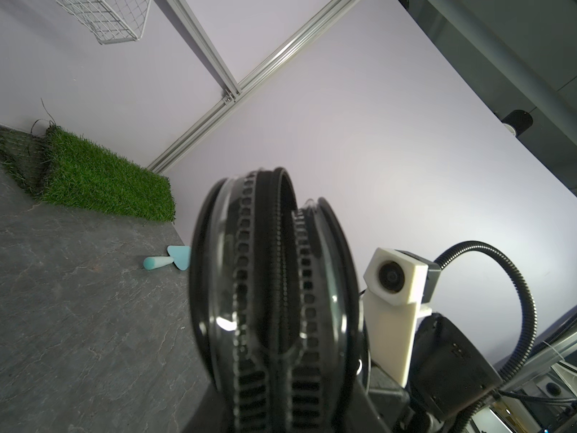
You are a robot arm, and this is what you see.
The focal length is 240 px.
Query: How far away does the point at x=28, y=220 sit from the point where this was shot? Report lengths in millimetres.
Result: about 364 millimetres
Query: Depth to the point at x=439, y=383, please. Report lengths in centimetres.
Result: about 18.4 centimetres
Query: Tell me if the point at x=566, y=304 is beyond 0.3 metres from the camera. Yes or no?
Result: yes
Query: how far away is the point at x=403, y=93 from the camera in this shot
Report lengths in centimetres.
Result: about 71.4 centimetres
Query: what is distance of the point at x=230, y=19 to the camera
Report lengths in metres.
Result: about 0.574 metres
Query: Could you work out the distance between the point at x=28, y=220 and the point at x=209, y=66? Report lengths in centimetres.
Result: about 51.4 centimetres
